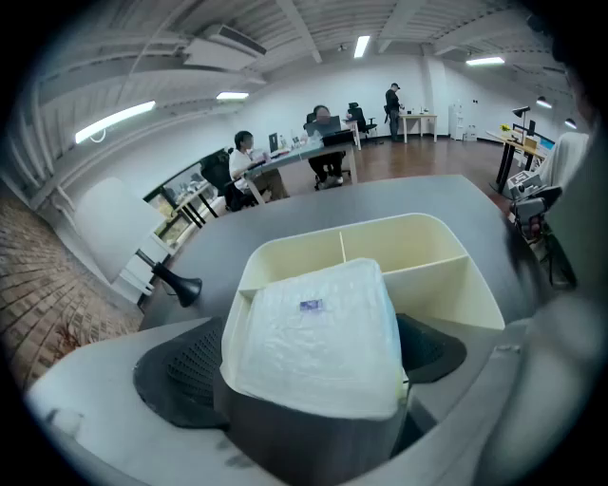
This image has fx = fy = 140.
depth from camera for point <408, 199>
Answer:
35cm.
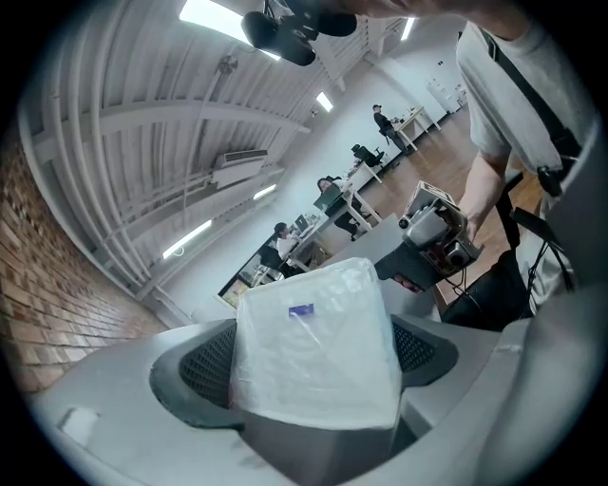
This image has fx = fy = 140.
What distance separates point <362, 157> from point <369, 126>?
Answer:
108cm.
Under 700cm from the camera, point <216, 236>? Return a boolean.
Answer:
True
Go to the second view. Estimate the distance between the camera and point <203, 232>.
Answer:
311cm.
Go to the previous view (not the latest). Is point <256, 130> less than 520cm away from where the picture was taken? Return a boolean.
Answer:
True
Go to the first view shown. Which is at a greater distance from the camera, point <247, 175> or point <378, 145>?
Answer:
Point <378, 145>.
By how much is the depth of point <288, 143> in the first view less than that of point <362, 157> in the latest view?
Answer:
191cm.
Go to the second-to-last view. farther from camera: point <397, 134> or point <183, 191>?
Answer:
Point <397, 134>.
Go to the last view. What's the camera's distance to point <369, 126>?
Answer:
322cm.
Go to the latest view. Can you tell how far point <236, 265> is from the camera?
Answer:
372cm.
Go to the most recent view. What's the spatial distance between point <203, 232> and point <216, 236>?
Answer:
33cm.
